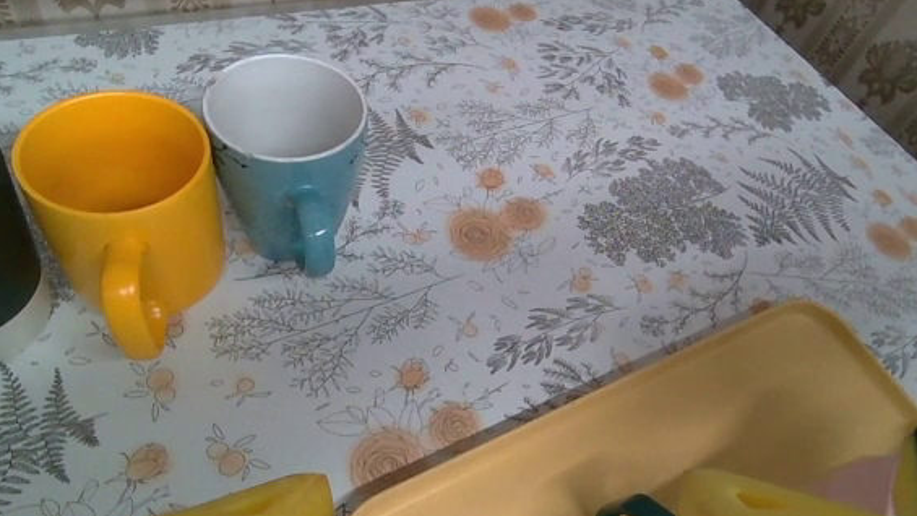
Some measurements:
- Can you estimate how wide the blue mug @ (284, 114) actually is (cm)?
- 7.2 centimetres
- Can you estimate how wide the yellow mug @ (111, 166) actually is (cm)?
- 8.1 centimetres
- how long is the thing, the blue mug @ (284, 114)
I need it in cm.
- 10.8 centimetres
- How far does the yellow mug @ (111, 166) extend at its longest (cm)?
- 11.5 centimetres
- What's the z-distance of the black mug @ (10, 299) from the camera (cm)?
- 29.0 centimetres
